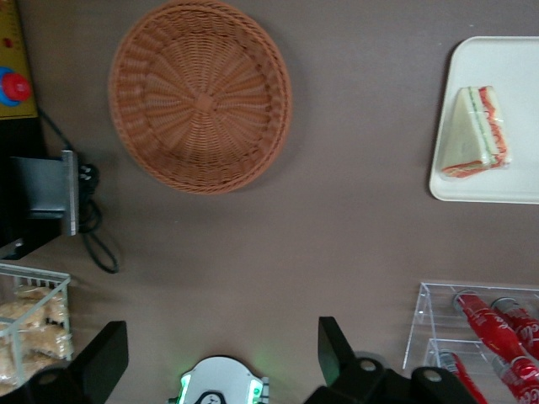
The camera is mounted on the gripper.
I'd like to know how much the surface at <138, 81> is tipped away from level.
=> 47 degrees
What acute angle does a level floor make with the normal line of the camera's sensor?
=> 71 degrees
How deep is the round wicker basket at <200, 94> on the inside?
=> 5 cm
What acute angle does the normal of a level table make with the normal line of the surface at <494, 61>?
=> 1 degree
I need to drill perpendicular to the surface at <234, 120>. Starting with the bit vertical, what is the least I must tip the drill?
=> 3 degrees
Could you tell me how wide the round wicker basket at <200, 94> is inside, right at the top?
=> 28 cm
